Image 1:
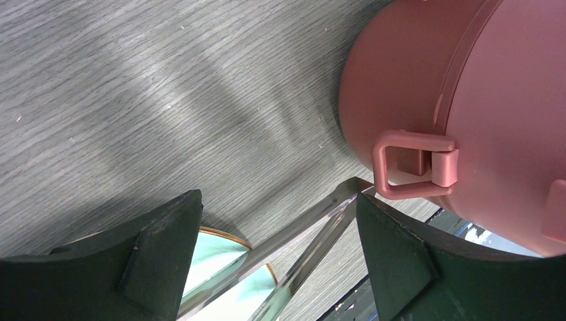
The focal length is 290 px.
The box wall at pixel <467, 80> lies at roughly 0.126 m from the camera.
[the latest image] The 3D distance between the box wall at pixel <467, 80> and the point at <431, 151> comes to 0.038 m.
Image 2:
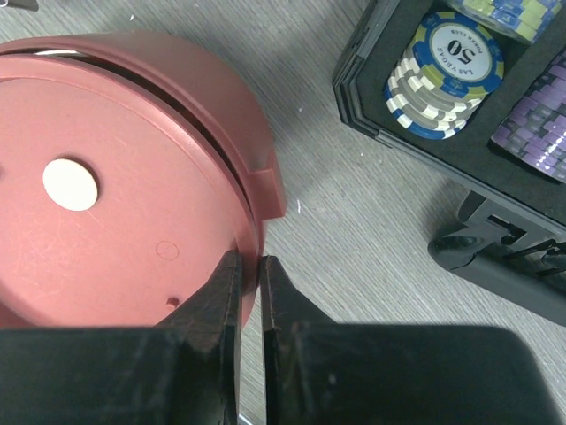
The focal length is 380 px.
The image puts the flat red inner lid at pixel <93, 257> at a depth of 0.156 m.
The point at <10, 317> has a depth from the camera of 0.170 m.
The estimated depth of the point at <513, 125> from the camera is 0.161 m.
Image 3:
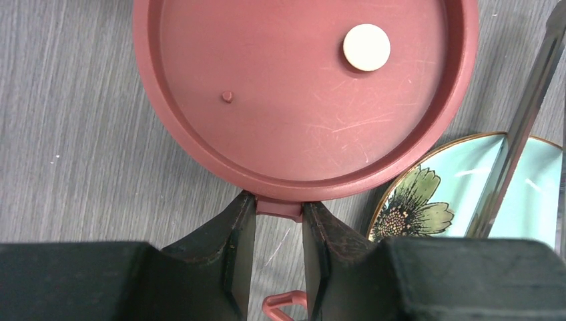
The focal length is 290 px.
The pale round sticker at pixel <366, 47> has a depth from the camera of 0.122 m.
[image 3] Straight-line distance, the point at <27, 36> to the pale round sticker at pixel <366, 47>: 0.240 m.
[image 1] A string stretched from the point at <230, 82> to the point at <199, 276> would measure 0.134 m.
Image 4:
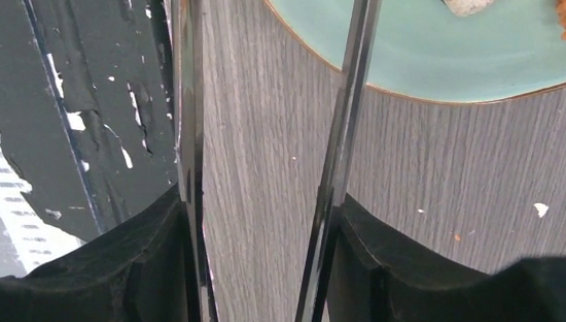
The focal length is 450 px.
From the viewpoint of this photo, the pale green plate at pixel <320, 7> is 0.179 m away.
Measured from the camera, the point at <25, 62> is 0.219 m away.
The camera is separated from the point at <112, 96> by 0.228 m.
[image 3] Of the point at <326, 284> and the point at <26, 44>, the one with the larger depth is the point at <26, 44>.
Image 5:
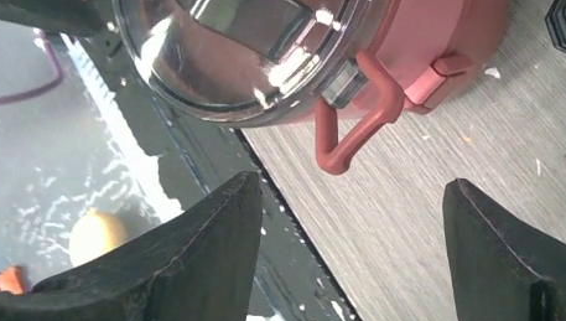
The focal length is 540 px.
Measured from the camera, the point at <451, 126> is 0.345 m away.
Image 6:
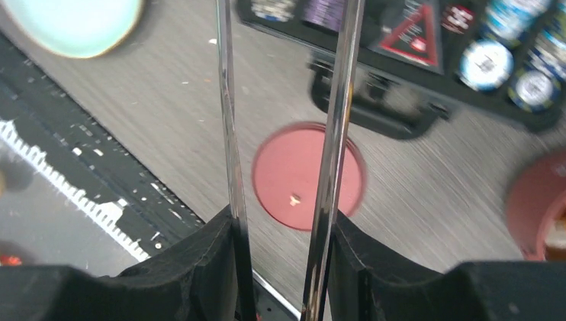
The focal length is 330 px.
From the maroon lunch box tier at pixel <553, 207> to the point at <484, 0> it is 0.193 m.
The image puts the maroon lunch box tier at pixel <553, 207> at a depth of 0.288 m.
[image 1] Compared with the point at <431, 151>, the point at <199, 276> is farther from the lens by 0.054 m.
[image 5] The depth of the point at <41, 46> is 0.622 m.
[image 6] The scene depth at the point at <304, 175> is 0.407 m.
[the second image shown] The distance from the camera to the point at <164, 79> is 0.124 m.
